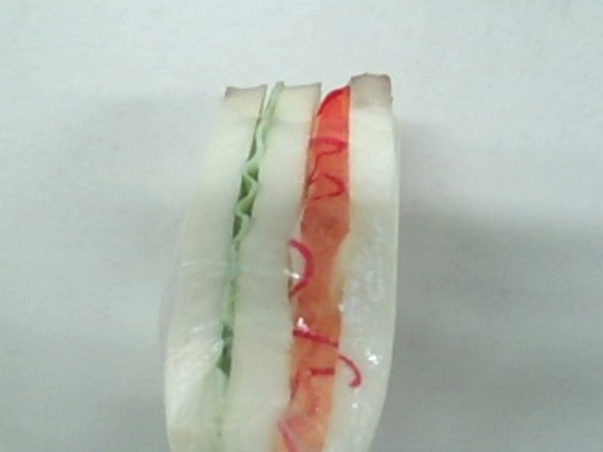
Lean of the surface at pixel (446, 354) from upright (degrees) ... 90
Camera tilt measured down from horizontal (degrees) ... 79
